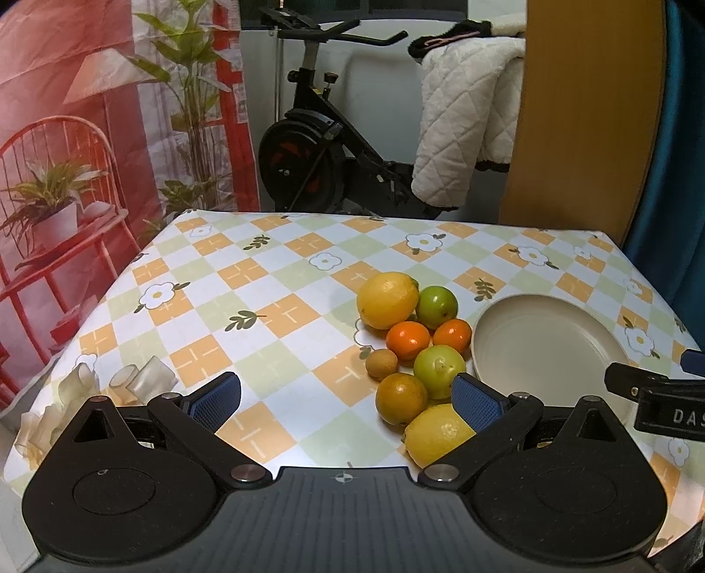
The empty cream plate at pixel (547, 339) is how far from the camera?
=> Roughly 321 millimeters.
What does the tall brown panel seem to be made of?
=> Wood
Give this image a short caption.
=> Gripper facing fruit beside a plate
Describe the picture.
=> A black gripper reaches over a table with a checked floral cloth, where assorted fruit sits beside an empty cream plate, with an exercise bike in the background.
